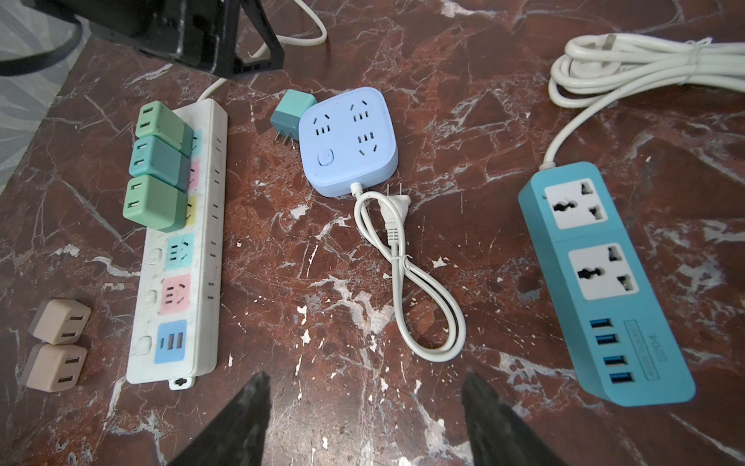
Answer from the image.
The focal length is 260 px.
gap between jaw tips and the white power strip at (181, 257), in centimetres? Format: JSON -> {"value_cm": 26.3}
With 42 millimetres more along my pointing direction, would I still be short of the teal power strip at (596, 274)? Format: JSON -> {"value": true}
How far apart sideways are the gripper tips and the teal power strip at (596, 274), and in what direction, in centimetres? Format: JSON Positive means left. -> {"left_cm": -17.0}
